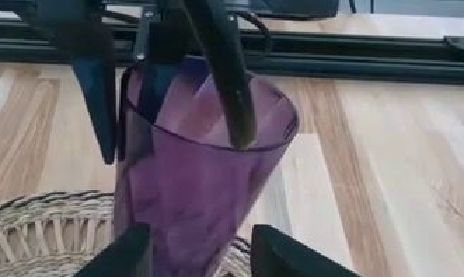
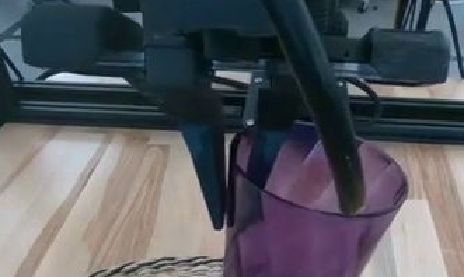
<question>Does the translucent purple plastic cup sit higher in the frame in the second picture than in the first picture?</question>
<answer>no</answer>
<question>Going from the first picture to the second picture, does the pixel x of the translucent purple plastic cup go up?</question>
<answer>yes</answer>
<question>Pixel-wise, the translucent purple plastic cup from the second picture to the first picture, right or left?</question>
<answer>left</answer>
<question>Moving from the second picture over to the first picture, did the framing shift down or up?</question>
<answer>down</answer>
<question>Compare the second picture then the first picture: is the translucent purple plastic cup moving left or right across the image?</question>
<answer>left</answer>
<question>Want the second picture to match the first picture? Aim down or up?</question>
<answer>down</answer>
